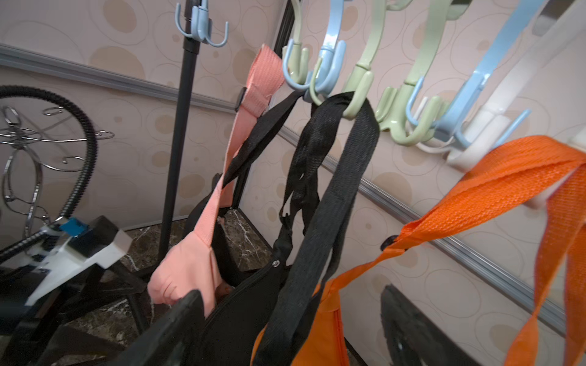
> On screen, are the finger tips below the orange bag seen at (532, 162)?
Yes.
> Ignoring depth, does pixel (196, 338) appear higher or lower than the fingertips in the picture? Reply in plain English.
Pixel (196, 338) is lower in the picture.
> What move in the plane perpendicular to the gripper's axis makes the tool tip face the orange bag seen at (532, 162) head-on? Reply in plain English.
You'd go 138mm right and 44mm up.
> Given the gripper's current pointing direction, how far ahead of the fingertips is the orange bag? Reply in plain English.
49mm more.
